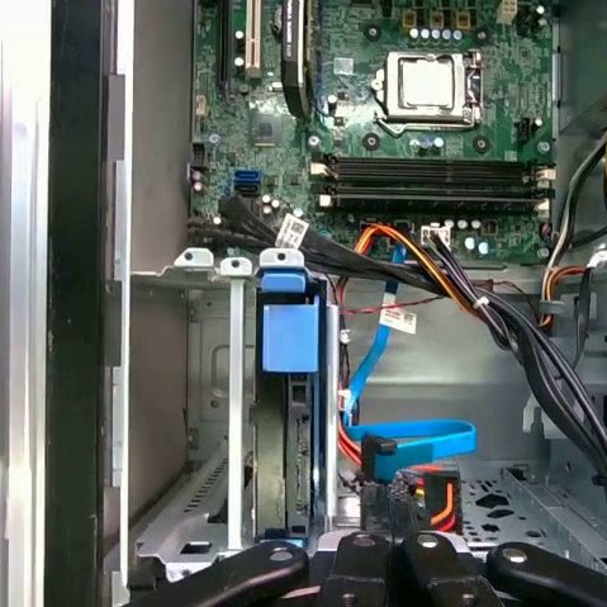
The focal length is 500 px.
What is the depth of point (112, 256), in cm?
18.3
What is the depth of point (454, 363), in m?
0.358
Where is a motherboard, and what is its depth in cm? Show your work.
Pixel: (346, 114)
Endpoints: (193, 132), (551, 132)
Apparent size = 551 - 193 = 358 px
True size: about 24.3 cm
Depth = focal length * true size / apparent size = 500 * 24.3 / 358 = 33.9 cm
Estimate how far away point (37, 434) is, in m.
0.349
